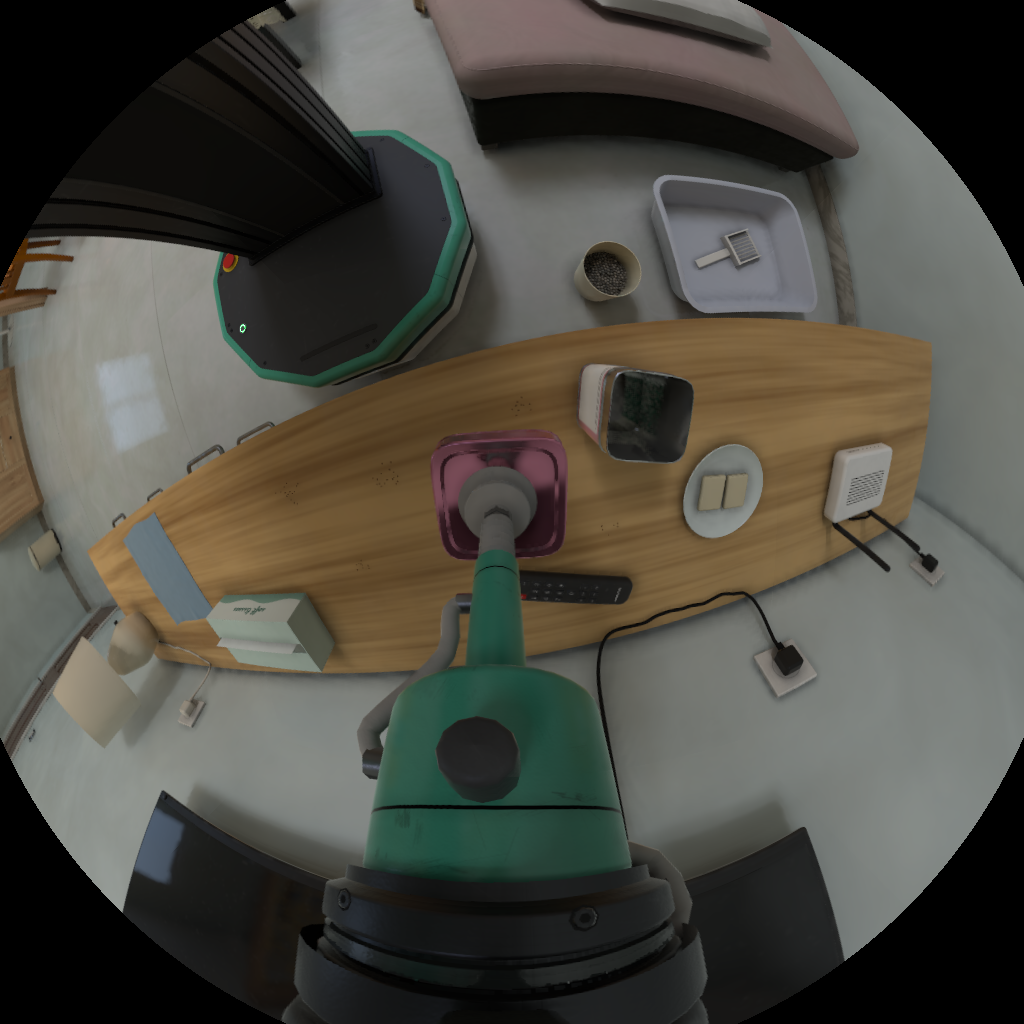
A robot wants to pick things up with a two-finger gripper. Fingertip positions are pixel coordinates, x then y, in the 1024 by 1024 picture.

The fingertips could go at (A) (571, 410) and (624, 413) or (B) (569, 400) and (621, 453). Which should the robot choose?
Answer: A

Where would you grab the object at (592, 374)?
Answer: [[575, 386], [620, 421]]

